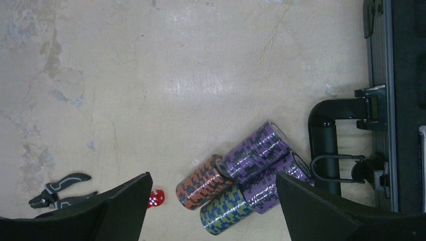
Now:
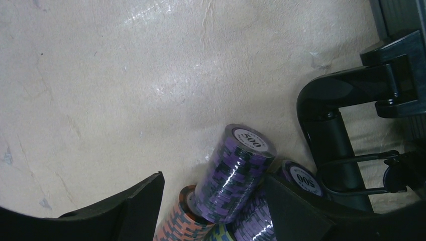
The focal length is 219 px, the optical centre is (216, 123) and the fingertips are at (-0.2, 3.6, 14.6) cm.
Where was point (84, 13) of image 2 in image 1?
[185, 18]
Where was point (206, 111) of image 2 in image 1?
[246, 105]
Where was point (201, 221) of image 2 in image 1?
[224, 177]
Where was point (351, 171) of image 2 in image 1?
[332, 164]
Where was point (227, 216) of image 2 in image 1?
[243, 178]
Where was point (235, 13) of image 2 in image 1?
[286, 47]
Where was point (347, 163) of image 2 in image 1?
[331, 158]
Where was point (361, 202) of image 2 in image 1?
[335, 187]
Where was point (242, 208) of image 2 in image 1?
[255, 175]
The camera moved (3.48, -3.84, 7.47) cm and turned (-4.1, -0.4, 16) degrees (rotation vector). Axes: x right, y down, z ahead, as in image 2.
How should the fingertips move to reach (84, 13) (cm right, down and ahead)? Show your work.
Same point in image 1: (185, 18)
Lens distortion: small
With the camera's turn undone = (185, 18) rotated by (4.1, 0.4, -16) degrees = (155, 11)
Disparity in x = 155 - 84 = 71 px
Pixels from centre = 155 - 216 = -61 px
Depth = (focal length × move right - pixels from centre × move ahead) / disparity = (219 × 3.48 - (-61) × 7.47) / 71 = (762.12 - (-455.67)) / 71 = 1217.79 / 71 = 17.2 cm
Right of the camera ≈ -10.6 cm
Down from the camera ≈ -8.8 cm
Offset = (right, down, depth) - fingertips = (-10.6, -8.8, 17.2) - (-0.2, 3.6, 14.6) = (-10.4, -12.4, 2.6) cm
Would closing now pinch that exact spot? no
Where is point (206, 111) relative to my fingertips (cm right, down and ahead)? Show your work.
Same point in image 1: (246, 105)
Lens distortion: small
With the camera's turn undone = (246, 105) rotated by (4.1, 0.4, -16) degrees = (239, 81)
Disparity in x = 239 - 206 = 33 px
Pixels from centre = 239 - 216 = 23 px
Depth = (focal length × move right - pixels from centre × move ahead) / disparity = (219 × 3.48 - 23 × 7.47) / 33 = (762.12 - 171.81) / 33 = 590.31 / 33 = 17.9 cm
Right of the camera = (x - centre x) × depth / focal length = (206 - 216) × 17.9 / 219 = -0.8 cm
Down from the camera = (y - centre y) × depth / focal length = (111 - 123) × 17.9 / 219 = -1.0 cm
Offset = (right, down, depth) - fingertips = (-0.8, -1.0, 17.9) - (-0.2, 3.6, 14.6) = (-0.6, -4.6, 3.3) cm
Would closing now pinch that exact spot? no
